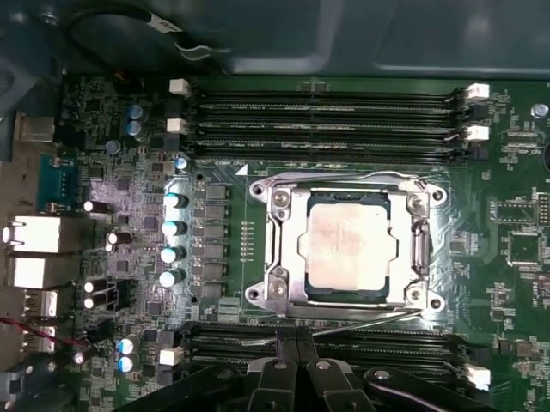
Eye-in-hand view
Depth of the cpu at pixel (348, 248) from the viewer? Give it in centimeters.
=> 17.1 cm
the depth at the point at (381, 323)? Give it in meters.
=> 0.174 m
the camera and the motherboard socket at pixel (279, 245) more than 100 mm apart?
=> yes
